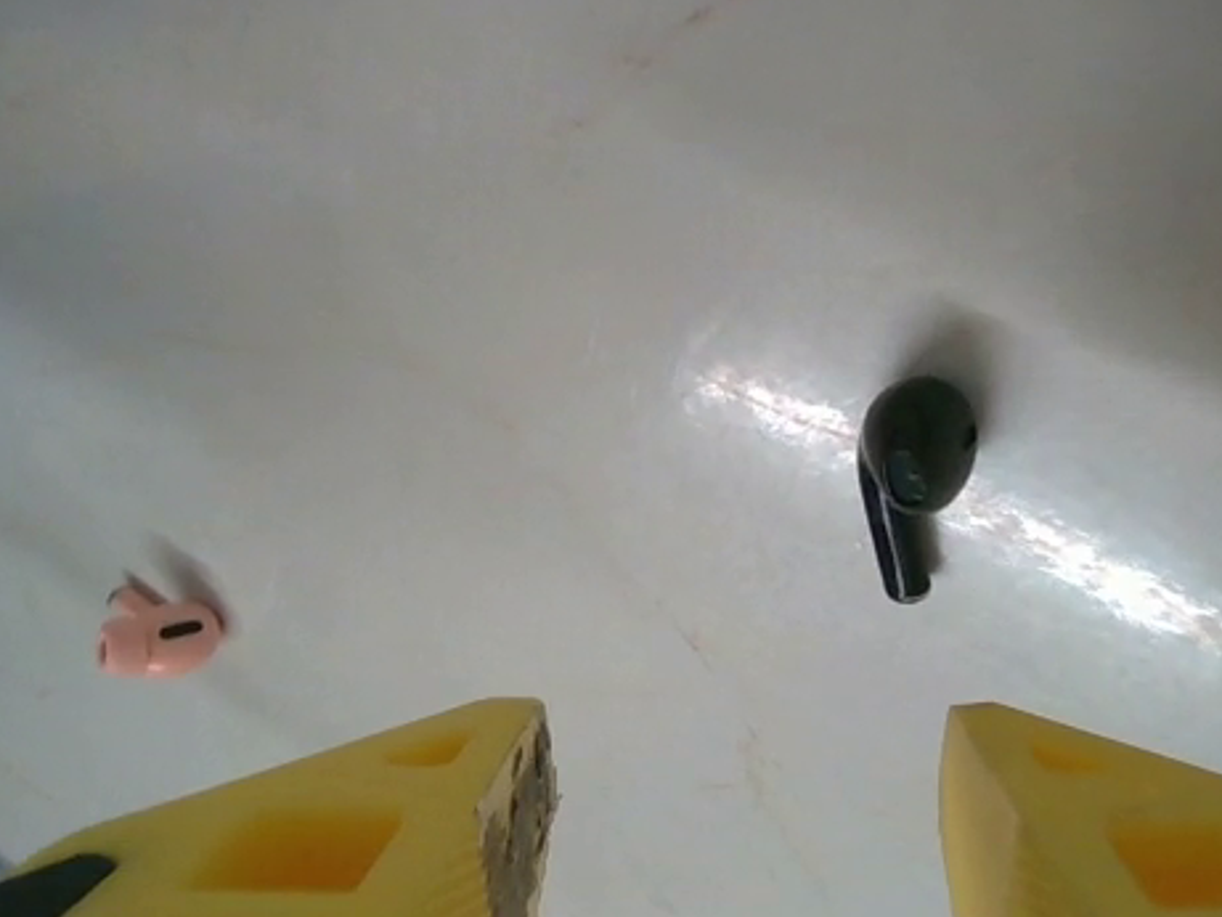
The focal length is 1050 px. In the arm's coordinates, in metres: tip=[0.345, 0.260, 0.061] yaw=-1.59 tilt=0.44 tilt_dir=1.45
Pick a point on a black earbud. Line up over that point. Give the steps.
Black earbud: at (910, 459)
Going straight down, the gripper lands at: (894, 514)
Gap right in the picture ≈ 0.004 m
Gap up in the picture ≈ 0.014 m
Picture right, in the arm's axes = (cos(yaw), sin(yaw)) = (cos(-1.59), sin(-1.59)) = (-0.019, -1.000)
Picture up, in the arm's axes = (-sin(yaw), cos(yaw)) = (1.000, -0.019)
Move = gap right × picture right + gap up × picture up = 0.004 × (-0.019, -1.000) + 0.014 × (1.000, -0.019) = (0.014, -0.004) m
Target = tip + move = (0.345, 0.260) + (0.014, -0.004) = (0.359, 0.256) m
Length of the move = √(0.014² + (-0.004)²) = 0.015 m
Lined up already (within 0.02 m)? 0.015 < 0.02, so yes
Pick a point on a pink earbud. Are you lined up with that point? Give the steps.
Pink earbud: at (152, 637)
Going straight down, the gripper lands at: (894, 514)
Gap right in the picture ≈ -0.150 m
Gap up in the picture ≈ -0.065 m
Picture right, in the arm's axes = (cos(yaw), sin(yaw)) = (cos(-1.59), sin(-1.59)) = (-0.019, -1.000)
Picture up, in the arm's axes = (-sin(yaw), cos(yaw)) = (1.000, -0.019)
Move = gap right × picture right + gap up × picture up = -0.150 × (-0.019, -1.000) + (-0.065) × (1.000, -0.019) = (-0.062, 0.151) m
Target = tip + move = (0.345, 0.260) + (-0.062, 0.151) = (0.283, 0.411) m
Length of the move = √((-0.062)² + 0.151²) = 0.163 m
Lined up (within 0.02 m)? 0.163 ≥ 0.02, so no
